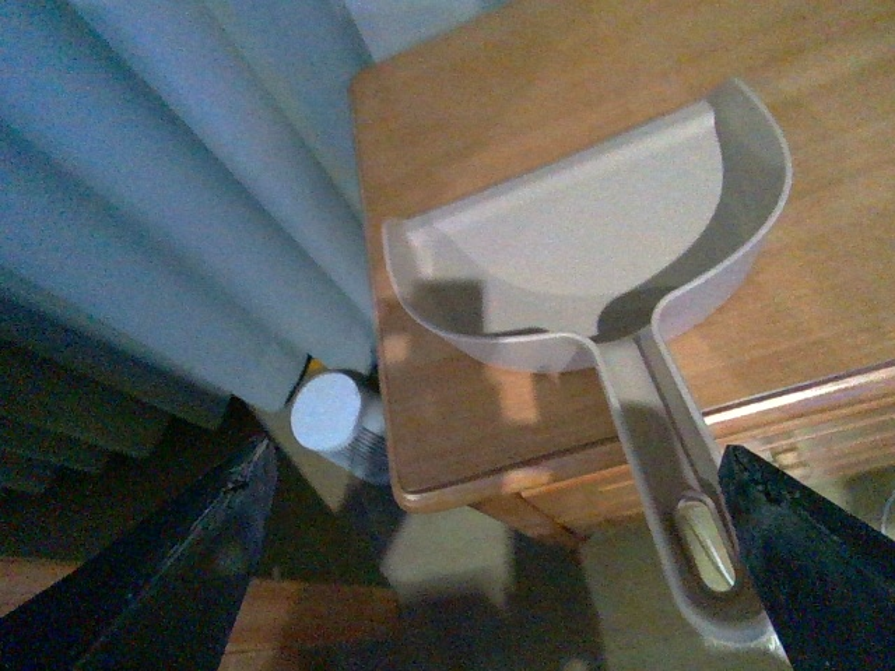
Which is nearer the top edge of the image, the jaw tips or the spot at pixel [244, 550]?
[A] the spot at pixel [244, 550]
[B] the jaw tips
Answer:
B
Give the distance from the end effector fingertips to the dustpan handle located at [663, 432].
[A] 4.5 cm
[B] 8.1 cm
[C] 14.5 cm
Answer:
C
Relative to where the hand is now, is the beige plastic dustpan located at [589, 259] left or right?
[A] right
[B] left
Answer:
A
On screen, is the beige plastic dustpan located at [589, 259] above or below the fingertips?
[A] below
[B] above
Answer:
B
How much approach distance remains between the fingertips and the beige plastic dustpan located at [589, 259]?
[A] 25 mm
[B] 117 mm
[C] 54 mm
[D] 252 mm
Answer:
D
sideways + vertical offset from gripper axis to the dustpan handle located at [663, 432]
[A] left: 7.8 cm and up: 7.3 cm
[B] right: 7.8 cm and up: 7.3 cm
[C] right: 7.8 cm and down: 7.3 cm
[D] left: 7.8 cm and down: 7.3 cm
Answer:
C
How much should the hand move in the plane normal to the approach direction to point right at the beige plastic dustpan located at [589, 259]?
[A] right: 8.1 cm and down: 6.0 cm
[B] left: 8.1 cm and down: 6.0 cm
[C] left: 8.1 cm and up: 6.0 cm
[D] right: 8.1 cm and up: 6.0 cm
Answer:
A
